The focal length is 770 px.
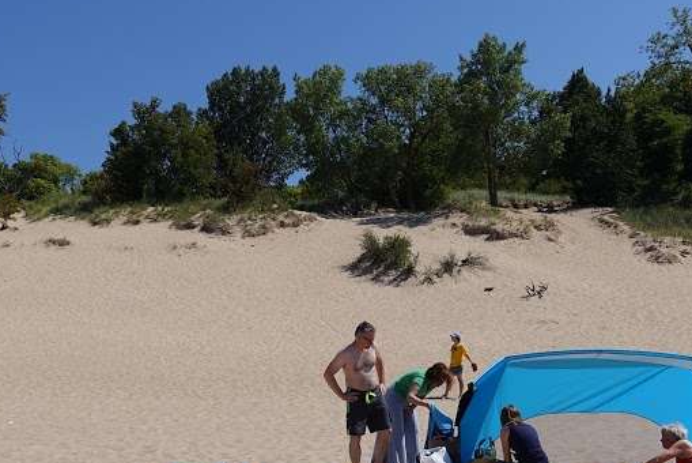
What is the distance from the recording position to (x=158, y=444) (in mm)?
10463

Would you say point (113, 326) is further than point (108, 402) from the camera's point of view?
Yes

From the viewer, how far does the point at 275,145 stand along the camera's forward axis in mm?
52015

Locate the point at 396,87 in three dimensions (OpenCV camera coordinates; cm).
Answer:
(243, -712, 3928)

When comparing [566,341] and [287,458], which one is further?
[566,341]

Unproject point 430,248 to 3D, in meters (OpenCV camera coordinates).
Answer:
(3.40, 0.73, 32.03)

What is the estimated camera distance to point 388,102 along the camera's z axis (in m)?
39.2

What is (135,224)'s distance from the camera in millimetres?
36271

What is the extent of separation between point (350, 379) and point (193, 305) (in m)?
19.5

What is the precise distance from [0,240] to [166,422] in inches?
980

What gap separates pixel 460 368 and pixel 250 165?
24769 millimetres

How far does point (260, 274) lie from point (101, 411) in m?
17.0

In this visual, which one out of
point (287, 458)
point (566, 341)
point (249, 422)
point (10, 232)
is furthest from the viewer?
point (10, 232)

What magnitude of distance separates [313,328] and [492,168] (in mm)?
16849

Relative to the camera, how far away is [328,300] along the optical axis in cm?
2767

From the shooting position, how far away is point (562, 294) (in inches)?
1080

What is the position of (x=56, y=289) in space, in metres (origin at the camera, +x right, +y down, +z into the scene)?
(-11.01, 2.19, 28.46)

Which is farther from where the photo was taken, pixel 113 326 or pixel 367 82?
pixel 367 82

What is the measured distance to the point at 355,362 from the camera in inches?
332

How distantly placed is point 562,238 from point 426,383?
85.9 ft

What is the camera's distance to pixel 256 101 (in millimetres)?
59355

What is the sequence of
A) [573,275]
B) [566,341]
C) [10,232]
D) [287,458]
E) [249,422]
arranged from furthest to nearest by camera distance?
[10,232] → [573,275] → [566,341] → [249,422] → [287,458]

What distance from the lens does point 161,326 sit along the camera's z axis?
81.7 feet
